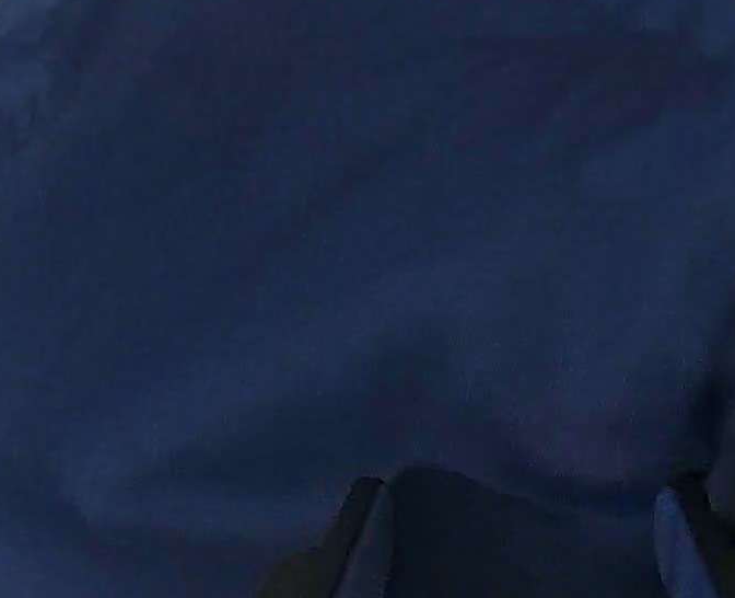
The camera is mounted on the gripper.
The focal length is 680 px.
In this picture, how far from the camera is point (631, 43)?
14.0 cm
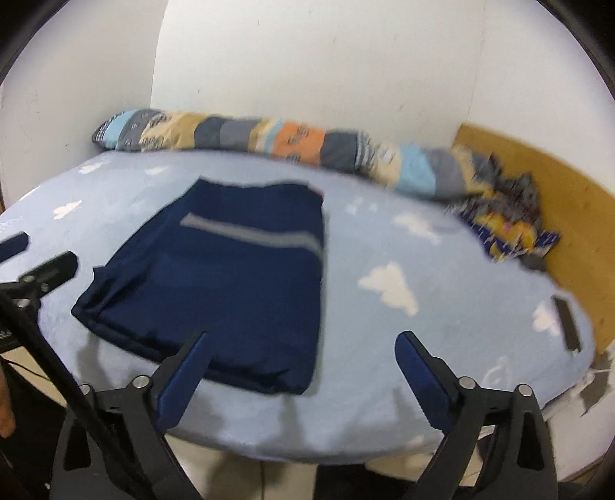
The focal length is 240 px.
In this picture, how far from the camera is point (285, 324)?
20.5 cm
